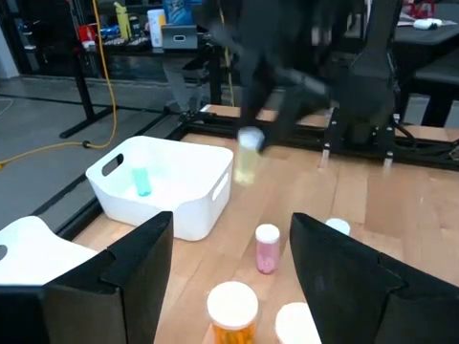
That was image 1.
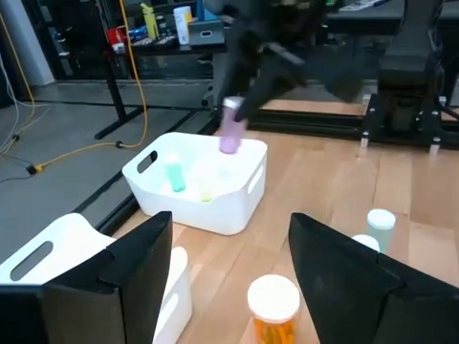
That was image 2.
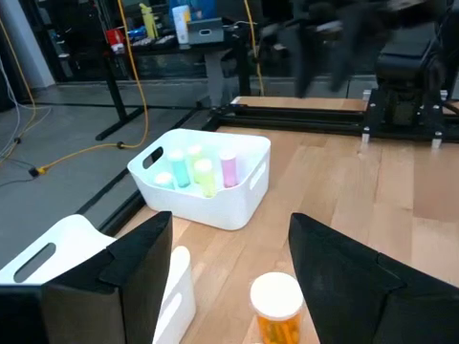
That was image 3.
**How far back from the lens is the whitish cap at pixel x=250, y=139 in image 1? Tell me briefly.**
I'd say 32.5 cm.

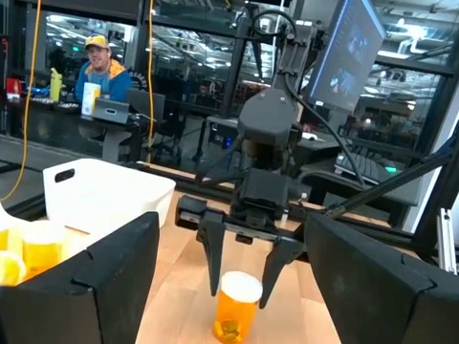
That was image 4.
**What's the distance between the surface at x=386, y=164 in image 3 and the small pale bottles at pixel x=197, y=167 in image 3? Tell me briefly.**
My estimate is 31.1 cm.

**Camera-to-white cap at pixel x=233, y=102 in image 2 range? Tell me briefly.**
Somewhere near 34.3 cm.

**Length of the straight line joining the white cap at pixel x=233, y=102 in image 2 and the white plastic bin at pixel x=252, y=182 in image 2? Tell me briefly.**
About 13.4 cm, straight-line.

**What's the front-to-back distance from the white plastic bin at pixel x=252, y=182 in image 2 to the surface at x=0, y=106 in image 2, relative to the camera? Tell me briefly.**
Around 370.9 cm, I think.

